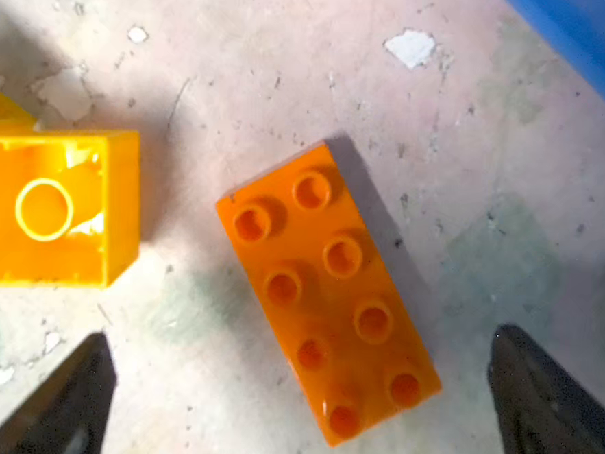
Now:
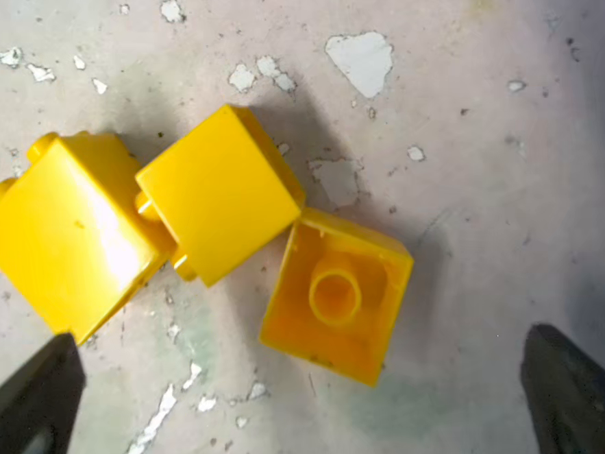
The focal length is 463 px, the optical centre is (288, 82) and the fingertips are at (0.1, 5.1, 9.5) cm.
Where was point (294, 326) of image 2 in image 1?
[8, 254]
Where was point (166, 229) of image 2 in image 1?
out of view
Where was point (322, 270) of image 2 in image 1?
[23, 185]
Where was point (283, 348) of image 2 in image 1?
[1, 281]
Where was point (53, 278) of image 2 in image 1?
out of view
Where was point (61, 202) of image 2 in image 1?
out of view
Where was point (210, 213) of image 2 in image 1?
out of view
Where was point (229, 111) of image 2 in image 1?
out of view
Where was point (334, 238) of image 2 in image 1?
[24, 147]
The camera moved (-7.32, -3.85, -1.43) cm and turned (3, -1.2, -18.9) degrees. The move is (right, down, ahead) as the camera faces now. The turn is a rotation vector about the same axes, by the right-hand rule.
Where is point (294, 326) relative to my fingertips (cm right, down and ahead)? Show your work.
Same point in image 1: (8, 254)
Lens distortion: small
With the camera's turn undone = (8, 254) rotated by (-3, 1.2, 18.9) degrees = (-28, 180)
Shift in x = -28 - 294 = -322 px
Pixels from centre = -28 - 288 = -316 px
Depth = (focal length · move right - pixels from centre · move ahead) / shift = (463 · (-7.32) - (-316) · (-1.43)) / (-322) = (-3389.16 - 451.88) / (-322) = -3841.04 / (-322) = 11.9 cm
Right of the camera ≈ 0.1 cm
Down from the camera ≈ 5.8 cm
From the fingertips = (right, down, depth) - fingertips = (0.1, 5.8, 11.9) - (0.1, 5.1, 9.5) = (0.0, 0.7, 2.4) cm
Between the fingers? no
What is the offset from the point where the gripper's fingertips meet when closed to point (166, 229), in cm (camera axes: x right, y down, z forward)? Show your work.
Same point in image 1: out of view, so can't triangulate
Estimated depth ≈ 12.2 cm
Right of the camera ≈ -3.2 cm
Down from the camera ≈ 3.6 cm
From the fingertips = (right, down, depth) - fingertips = (-3.2, 3.6, 12.2) - (0.1, 5.1, 9.5) = (-3.3, -1.5, 2.7) cm
Between the fingers? no
